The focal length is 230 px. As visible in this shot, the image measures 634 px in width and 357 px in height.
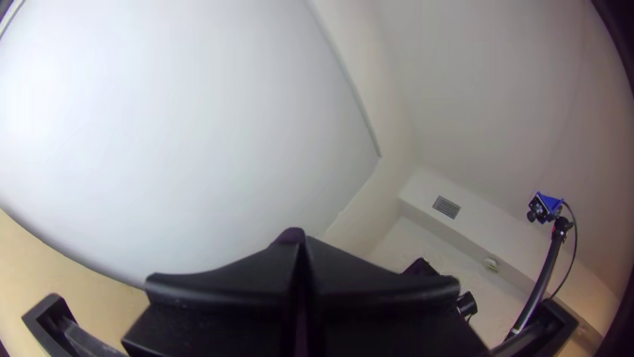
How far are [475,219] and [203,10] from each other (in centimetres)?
208.1

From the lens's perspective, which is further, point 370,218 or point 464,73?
point 370,218

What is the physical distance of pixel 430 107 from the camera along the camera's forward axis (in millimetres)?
1148

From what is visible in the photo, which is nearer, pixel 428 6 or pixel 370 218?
pixel 428 6

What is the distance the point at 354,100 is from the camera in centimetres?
103.4

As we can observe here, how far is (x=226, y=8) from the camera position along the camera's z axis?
0.522 meters

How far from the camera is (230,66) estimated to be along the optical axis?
632 millimetres

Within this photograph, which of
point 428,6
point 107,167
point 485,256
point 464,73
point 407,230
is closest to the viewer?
point 107,167

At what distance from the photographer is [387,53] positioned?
99.9 cm

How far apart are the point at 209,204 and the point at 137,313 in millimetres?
488

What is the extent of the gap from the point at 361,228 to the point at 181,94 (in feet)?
4.818

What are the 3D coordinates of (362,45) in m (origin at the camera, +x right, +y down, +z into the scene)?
(0.279, -0.628, 0.878)

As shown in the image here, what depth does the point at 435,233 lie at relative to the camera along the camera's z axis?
182.7 cm

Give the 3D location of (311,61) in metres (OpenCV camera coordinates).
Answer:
(0.040, -0.472, 0.800)

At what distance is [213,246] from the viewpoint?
2.919ft

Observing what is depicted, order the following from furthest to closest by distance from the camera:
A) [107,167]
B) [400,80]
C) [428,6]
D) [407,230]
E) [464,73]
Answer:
[407,230] > [400,80] > [464,73] > [428,6] > [107,167]

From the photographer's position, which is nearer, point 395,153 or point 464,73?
point 464,73

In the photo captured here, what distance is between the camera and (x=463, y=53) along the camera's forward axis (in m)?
0.688

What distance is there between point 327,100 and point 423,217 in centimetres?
144.7

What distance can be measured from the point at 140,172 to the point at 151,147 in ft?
0.296

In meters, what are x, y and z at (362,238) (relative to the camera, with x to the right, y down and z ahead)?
(0.487, 0.441, 1.734)

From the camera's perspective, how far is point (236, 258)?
1002mm

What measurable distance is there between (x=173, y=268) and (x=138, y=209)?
0.320 m
